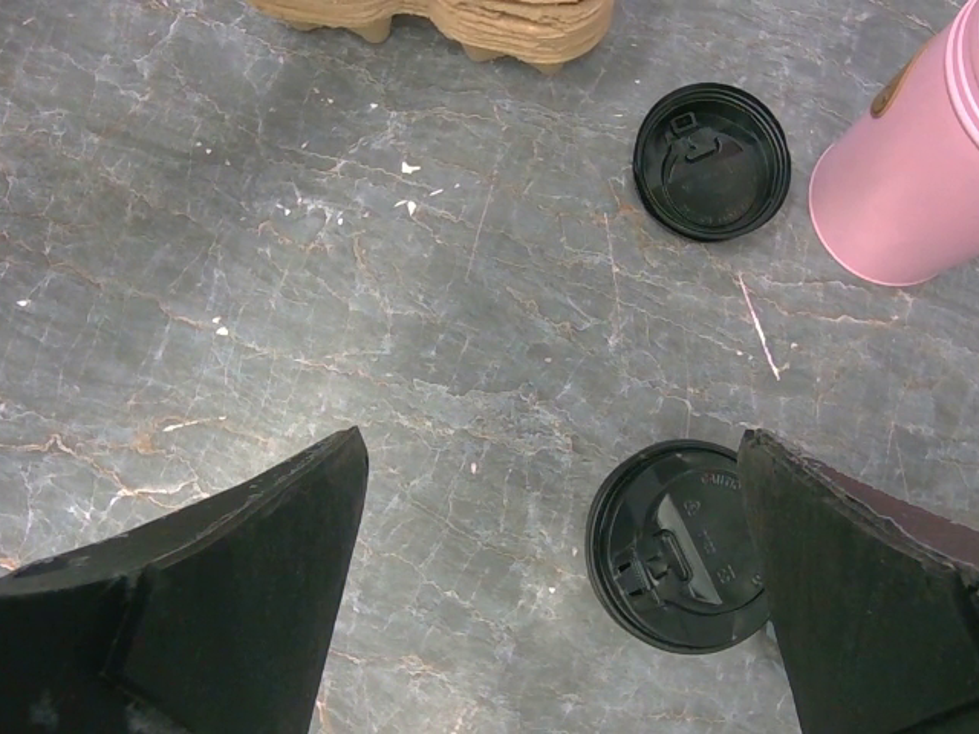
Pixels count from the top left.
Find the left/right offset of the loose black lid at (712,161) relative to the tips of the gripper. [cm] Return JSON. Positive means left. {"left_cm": -9.3}
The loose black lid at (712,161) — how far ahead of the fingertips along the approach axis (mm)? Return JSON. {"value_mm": 263}
